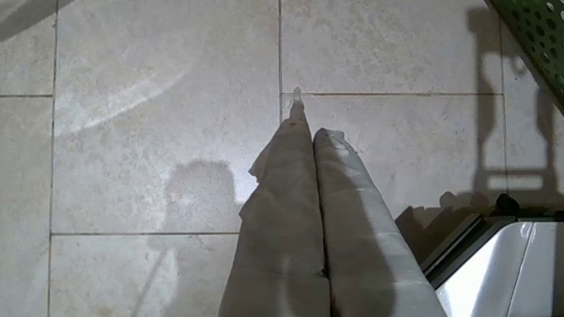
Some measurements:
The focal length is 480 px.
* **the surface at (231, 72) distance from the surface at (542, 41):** 43.8 cm
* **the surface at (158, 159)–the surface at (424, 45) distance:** 42.9 cm
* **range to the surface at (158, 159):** 68.8 cm
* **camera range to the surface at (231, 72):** 70.5 cm
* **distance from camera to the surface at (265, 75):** 70.7 cm
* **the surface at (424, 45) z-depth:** 72.4 cm
